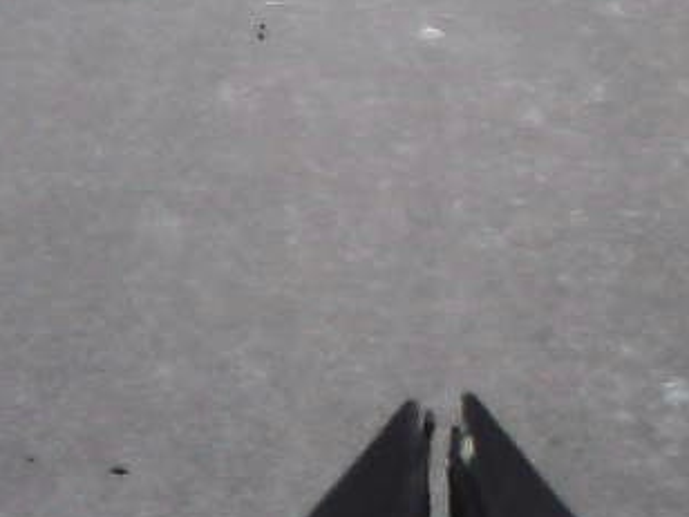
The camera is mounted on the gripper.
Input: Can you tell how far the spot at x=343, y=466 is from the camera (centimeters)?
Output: About 26.4 cm.
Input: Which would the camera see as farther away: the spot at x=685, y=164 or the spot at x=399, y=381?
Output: The spot at x=685, y=164.
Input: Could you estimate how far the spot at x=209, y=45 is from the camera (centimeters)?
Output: About 44.5 cm.
